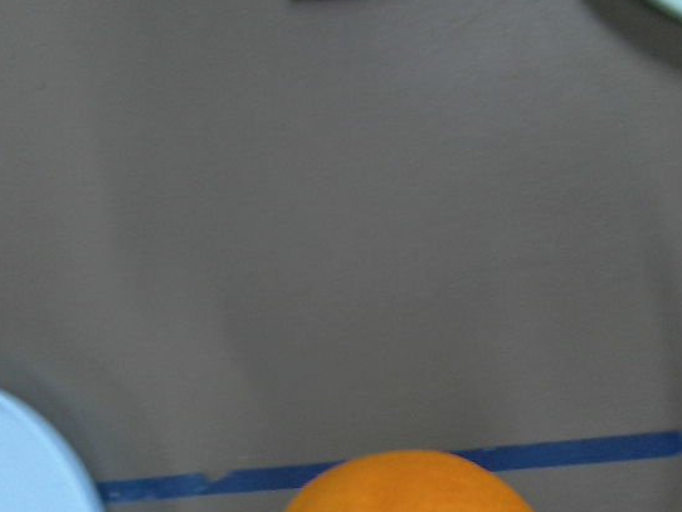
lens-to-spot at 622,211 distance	9.0 in.
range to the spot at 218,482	10.0 in.
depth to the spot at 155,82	10.4 in.
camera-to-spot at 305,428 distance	9.8 in.
